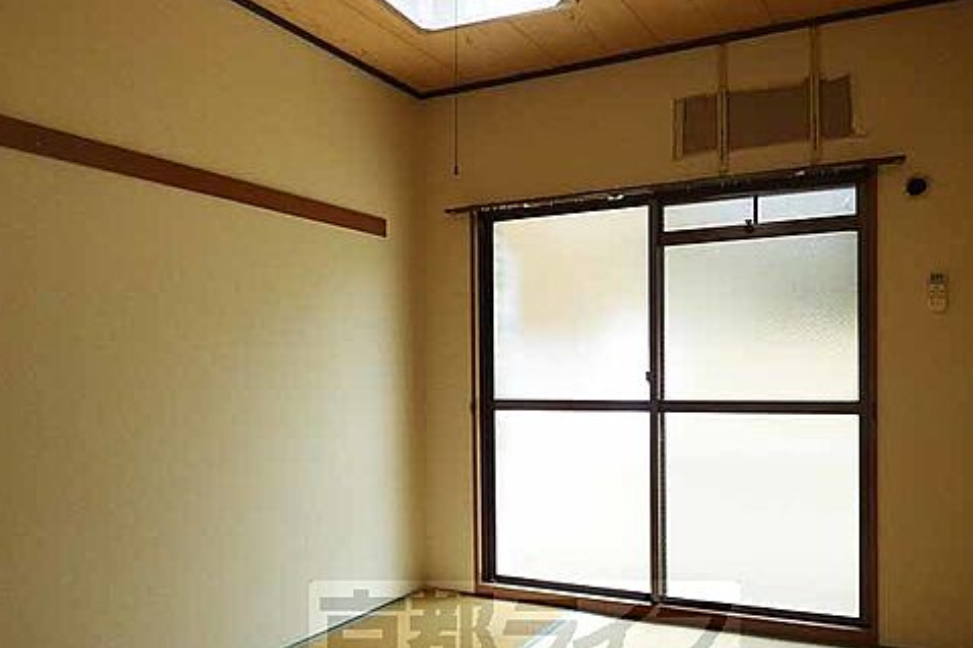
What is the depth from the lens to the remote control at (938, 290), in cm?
272.0
